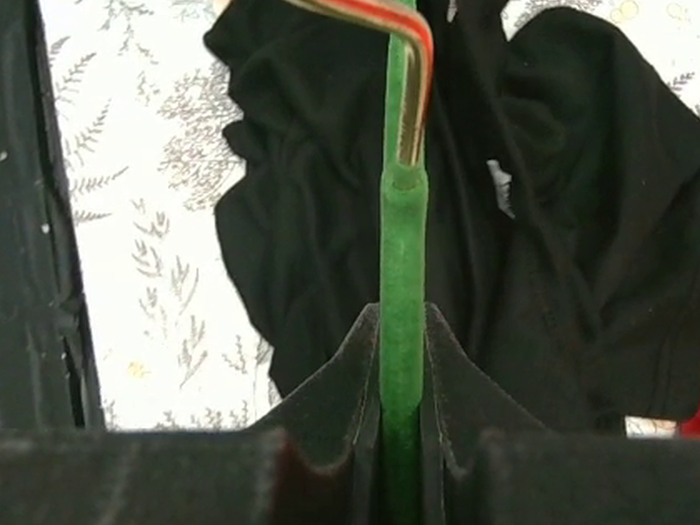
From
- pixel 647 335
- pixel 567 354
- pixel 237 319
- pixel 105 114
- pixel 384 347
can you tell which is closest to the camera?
pixel 384 347

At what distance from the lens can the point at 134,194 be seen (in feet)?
1.212

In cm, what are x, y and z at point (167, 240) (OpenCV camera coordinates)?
(-9.8, -1.2, 36.3)

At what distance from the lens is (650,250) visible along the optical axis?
0.958ft

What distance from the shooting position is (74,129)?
37.9 centimetres

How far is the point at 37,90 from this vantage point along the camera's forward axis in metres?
0.388

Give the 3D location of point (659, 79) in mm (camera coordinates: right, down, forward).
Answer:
(154, -91, 310)

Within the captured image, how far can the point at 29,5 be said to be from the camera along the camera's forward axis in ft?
1.302

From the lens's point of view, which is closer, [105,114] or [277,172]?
[277,172]

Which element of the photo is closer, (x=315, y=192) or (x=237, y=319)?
(x=315, y=192)

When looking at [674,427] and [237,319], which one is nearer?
[674,427]

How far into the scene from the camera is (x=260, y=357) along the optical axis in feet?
1.141

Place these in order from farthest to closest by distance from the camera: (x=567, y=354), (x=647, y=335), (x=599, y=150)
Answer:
(x=599, y=150) > (x=647, y=335) > (x=567, y=354)

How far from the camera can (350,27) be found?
0.302 m

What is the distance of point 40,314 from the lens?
37.2 cm

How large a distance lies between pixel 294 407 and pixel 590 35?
28.9cm

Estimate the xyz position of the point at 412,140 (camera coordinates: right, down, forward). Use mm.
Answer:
(10, -19, 103)

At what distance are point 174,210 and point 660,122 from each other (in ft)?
0.842

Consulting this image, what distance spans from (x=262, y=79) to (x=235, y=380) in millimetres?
154

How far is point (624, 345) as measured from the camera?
0.947 ft

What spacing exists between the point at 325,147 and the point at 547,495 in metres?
0.281

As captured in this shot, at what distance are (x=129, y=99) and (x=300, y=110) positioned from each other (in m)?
0.127

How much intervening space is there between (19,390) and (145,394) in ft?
0.234
